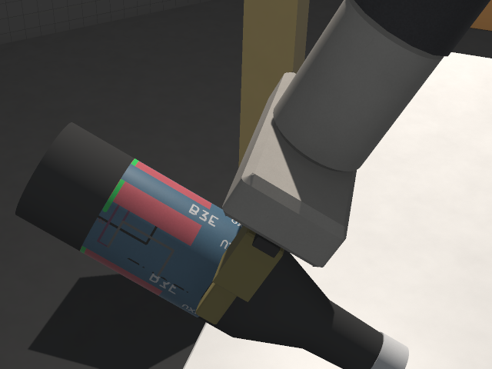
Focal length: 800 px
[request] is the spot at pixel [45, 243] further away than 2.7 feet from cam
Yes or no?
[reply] Yes
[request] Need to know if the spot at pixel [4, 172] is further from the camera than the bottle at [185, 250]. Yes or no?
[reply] Yes
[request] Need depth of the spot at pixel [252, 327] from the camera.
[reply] About 1.4 feet
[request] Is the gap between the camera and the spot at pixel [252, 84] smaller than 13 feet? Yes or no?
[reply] Yes
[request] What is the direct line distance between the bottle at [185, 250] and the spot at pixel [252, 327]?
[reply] About 0.2 feet
